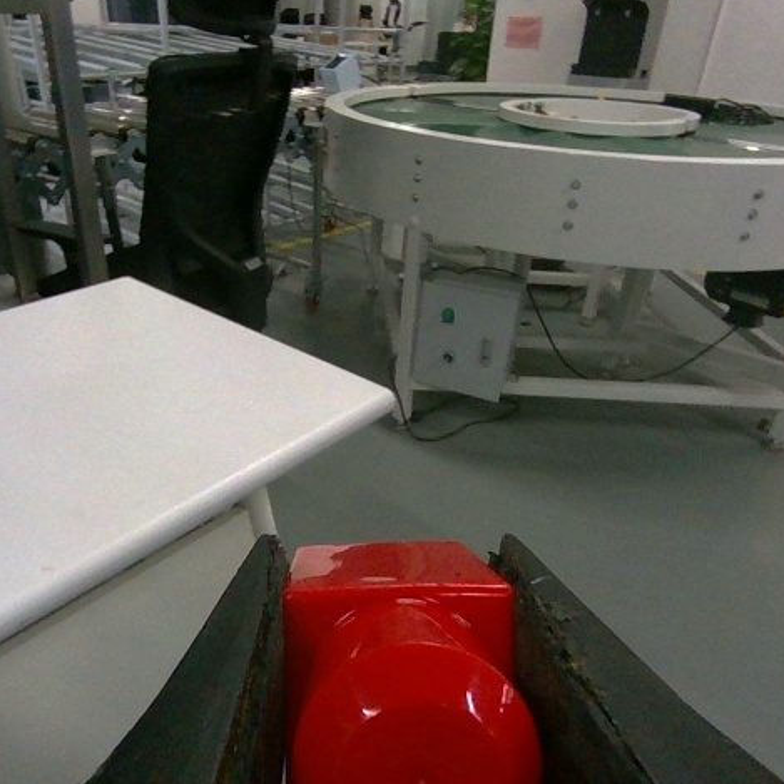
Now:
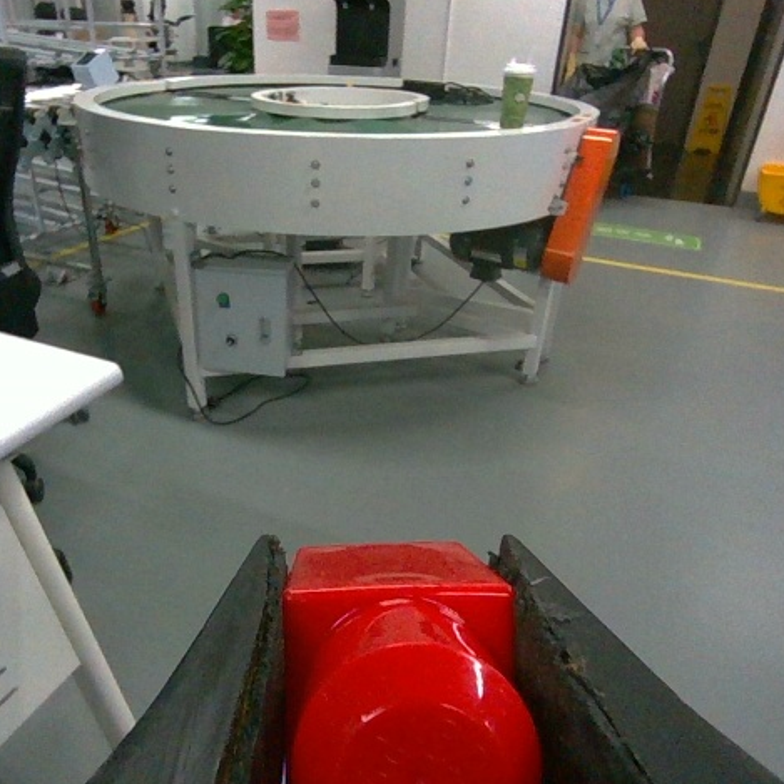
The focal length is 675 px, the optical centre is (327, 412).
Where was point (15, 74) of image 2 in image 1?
[287, 78]
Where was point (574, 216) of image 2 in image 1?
out of view
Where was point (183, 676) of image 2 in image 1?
on the gripper
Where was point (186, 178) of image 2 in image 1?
[432, 188]
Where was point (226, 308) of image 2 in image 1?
[449, 323]
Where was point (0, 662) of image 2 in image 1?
hidden
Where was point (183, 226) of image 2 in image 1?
[419, 236]
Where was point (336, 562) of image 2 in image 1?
on the gripper
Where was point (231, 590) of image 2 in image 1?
on the gripper
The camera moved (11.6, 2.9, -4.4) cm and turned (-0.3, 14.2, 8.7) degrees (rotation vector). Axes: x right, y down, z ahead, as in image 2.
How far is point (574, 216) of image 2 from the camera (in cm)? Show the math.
In image 1: out of view, so can't triangulate
Depth by eye ≈ 189.7 cm
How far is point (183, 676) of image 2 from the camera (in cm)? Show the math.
In image 1: it moves with the camera, so can't triangulate
Depth by eye ≈ 7.1 cm
